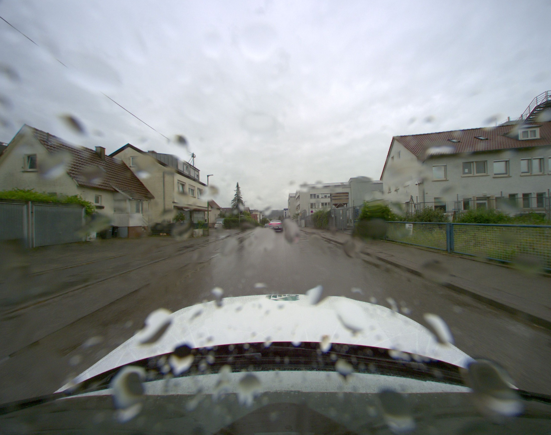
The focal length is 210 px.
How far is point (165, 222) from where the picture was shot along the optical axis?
21.1m

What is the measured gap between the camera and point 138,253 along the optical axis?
32.6ft

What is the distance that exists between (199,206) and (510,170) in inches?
1325

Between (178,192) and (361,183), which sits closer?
(178,192)

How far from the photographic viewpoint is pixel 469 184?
62.8ft

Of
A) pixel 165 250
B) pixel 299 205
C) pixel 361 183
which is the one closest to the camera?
pixel 165 250

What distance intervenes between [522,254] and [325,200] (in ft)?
221

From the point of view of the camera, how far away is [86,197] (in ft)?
46.2

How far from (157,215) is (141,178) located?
4108 mm

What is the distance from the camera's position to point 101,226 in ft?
49.1

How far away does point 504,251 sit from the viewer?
559 cm

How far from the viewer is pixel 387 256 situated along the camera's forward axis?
292 inches

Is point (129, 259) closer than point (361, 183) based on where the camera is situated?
Yes

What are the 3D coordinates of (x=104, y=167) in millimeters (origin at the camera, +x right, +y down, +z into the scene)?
(-14664, -4018, 17267)

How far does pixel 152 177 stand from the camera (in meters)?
21.2

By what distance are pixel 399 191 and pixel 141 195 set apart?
92.1 feet

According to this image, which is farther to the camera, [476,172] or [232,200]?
[232,200]

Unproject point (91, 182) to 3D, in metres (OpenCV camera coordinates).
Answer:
(-13.06, -2.33, 14.32)

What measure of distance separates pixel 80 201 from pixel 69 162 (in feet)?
9.29

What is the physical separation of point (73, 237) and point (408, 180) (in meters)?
29.3

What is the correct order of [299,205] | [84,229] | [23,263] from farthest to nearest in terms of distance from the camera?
[299,205] > [84,229] > [23,263]

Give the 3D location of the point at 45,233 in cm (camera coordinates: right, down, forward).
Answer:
(-1250, 89, 1103)

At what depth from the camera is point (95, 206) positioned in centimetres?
1416
